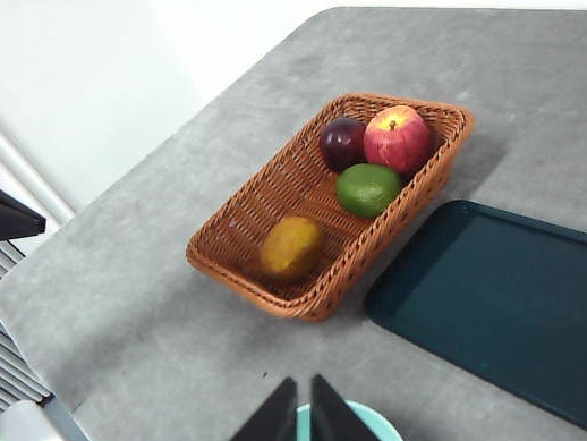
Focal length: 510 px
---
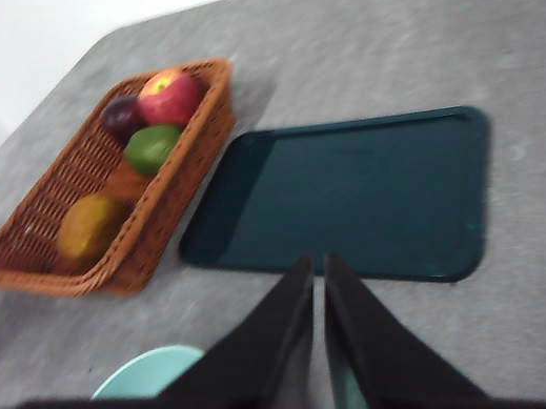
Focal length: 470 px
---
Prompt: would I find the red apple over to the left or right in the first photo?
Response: right

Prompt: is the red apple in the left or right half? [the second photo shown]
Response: left

